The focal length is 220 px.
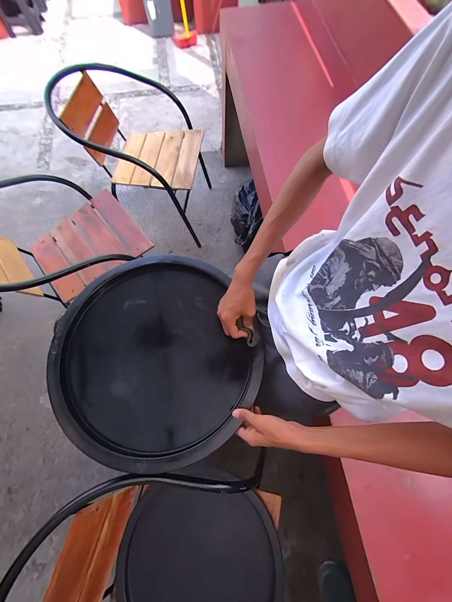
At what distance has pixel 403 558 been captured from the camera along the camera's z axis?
0.431m

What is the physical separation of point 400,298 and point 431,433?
0.741 feet

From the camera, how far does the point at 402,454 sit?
1.065 feet

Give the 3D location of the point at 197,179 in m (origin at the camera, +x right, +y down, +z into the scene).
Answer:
(-0.212, -0.916, 1.678)

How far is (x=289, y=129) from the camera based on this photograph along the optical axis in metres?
1.390

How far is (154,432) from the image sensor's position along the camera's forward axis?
46.6cm

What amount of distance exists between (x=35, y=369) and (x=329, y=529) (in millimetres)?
1596

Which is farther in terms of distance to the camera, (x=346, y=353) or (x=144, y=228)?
(x=144, y=228)

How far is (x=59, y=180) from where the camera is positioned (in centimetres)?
92.4

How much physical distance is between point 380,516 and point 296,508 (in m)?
0.720

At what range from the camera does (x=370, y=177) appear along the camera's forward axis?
11.52 inches

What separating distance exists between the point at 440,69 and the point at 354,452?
47.6 cm

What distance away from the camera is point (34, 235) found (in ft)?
4.873

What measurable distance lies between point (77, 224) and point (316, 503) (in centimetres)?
165.8

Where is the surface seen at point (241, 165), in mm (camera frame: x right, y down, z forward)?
(119, -1027, 1692)

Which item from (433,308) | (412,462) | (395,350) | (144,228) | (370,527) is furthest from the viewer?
(144,228)

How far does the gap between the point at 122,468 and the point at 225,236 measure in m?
1.319

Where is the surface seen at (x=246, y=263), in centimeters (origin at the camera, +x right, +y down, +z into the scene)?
(4.2, -7.7, 45.8)

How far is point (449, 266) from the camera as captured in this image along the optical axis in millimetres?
211

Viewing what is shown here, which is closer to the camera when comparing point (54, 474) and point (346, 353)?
point (346, 353)

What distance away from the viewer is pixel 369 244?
11.65 inches

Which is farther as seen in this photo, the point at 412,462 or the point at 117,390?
the point at 117,390

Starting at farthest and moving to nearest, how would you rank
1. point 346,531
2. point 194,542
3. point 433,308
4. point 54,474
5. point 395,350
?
point 54,474 > point 194,542 > point 346,531 > point 395,350 > point 433,308
